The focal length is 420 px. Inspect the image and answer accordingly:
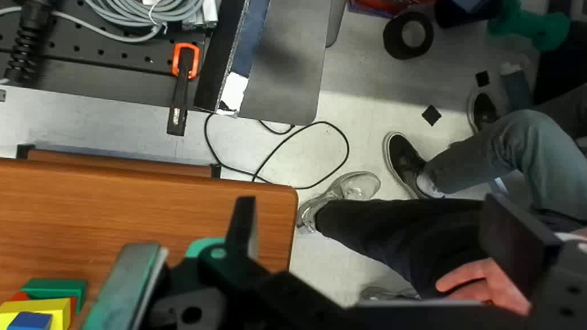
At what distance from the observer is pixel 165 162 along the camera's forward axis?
3.990 ft

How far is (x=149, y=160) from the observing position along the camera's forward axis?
4.027 ft

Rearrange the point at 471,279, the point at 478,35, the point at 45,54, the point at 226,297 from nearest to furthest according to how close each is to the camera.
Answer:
the point at 226,297 < the point at 471,279 < the point at 45,54 < the point at 478,35

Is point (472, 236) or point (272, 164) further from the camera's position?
point (272, 164)

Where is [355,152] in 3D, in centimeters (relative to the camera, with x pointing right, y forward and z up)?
(20.6, 138.2, 4.1)

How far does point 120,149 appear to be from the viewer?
3.967 feet

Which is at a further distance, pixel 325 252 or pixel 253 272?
pixel 325 252

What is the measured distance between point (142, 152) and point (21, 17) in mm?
799

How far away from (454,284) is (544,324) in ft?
1.323

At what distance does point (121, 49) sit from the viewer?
0.486 metres

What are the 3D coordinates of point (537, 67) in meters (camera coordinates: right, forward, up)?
(0.895, 1.512, 0.357)

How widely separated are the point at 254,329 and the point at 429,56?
4.763 feet

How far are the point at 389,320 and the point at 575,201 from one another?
970 mm

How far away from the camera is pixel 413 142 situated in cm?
142.7

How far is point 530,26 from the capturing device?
140.2 centimetres

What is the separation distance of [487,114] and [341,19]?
62.5 centimetres

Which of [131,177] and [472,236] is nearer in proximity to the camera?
[131,177]

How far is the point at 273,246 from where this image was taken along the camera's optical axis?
533 millimetres

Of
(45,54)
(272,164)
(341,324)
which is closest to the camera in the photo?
(341,324)

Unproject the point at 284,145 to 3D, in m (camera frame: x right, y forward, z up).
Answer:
(-0.029, 1.323, 0.062)

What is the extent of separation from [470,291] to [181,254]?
33.1 cm

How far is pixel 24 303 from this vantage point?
0.413 m

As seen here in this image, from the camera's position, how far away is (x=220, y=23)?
0.515 m
